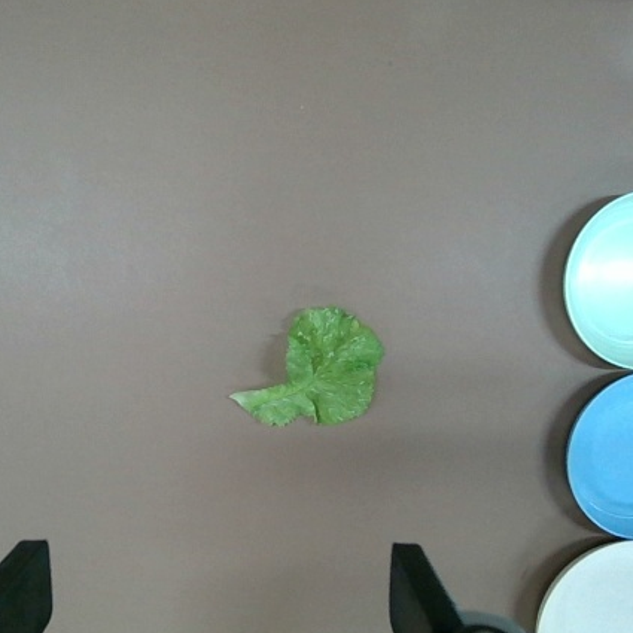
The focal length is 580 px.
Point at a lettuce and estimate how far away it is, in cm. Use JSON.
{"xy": [332, 358], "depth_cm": 63.2}
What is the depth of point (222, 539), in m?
0.654
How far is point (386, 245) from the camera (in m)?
0.634
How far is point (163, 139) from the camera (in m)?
0.606
